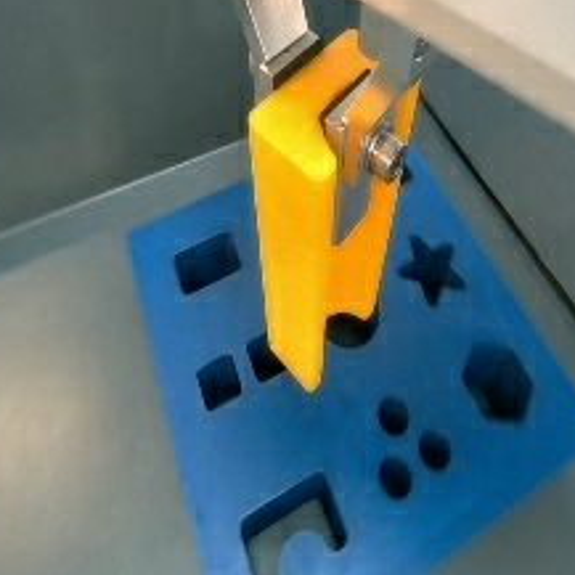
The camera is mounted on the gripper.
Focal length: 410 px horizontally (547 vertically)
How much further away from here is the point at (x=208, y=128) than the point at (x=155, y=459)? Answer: The point at (x=208, y=128) is 0.110 metres farther back.
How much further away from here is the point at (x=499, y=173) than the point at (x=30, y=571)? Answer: The point at (x=499, y=173) is 0.112 metres farther back.
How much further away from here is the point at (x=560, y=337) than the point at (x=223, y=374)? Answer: The point at (x=560, y=337) is 0.047 metres farther back.
